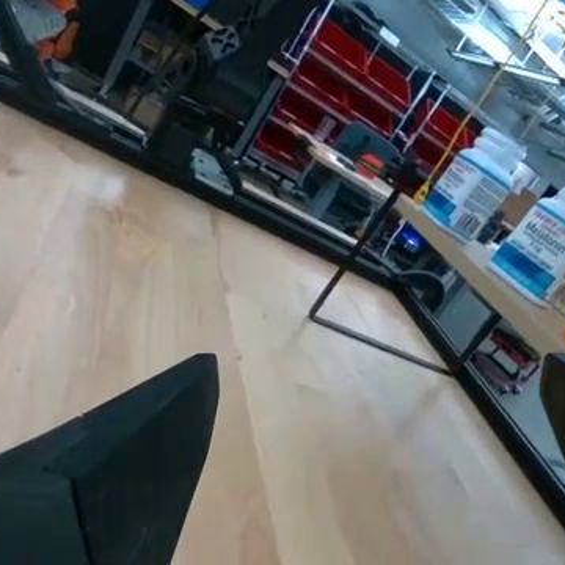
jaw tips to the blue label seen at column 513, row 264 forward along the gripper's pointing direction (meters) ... 0.23
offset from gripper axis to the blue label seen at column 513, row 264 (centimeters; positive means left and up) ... [-11, -5]
